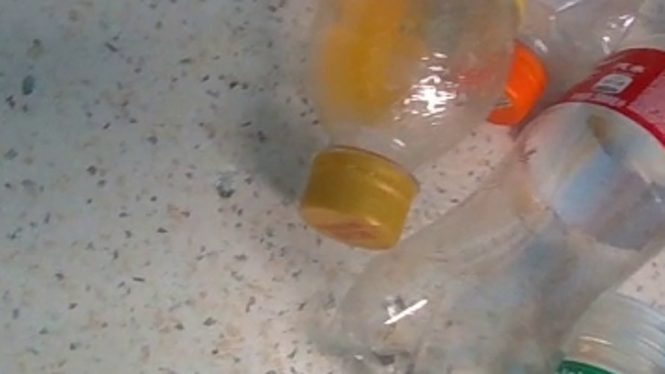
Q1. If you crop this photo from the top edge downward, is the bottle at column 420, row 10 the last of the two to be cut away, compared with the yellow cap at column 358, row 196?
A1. No.

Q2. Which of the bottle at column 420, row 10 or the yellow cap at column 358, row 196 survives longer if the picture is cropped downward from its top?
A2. The yellow cap.

